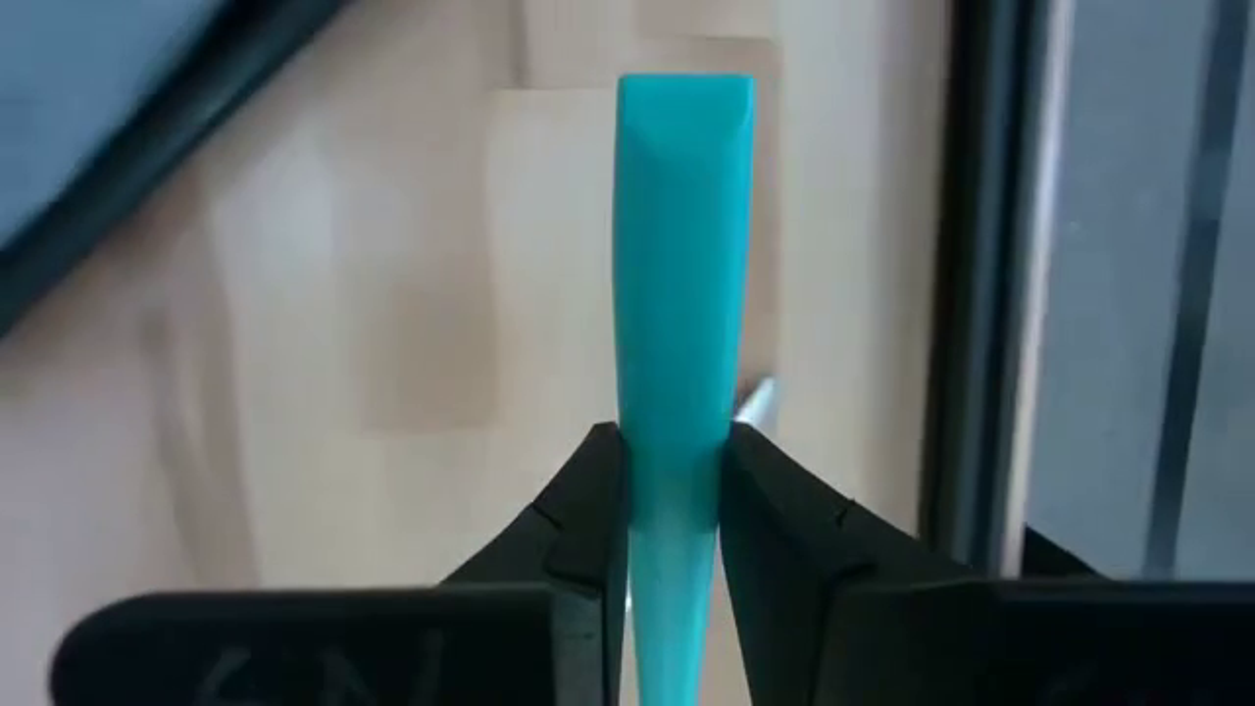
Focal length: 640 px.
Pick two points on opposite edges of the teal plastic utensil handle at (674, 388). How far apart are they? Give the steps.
Actual size ≈ 1.6 cm
Edges: (618, 387), (731, 391)
Size in pixels = √((731 − 618)² + (391 − 387)²) = 113 px
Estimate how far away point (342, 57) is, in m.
0.170
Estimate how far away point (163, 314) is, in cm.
17.4
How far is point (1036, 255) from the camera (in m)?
0.207
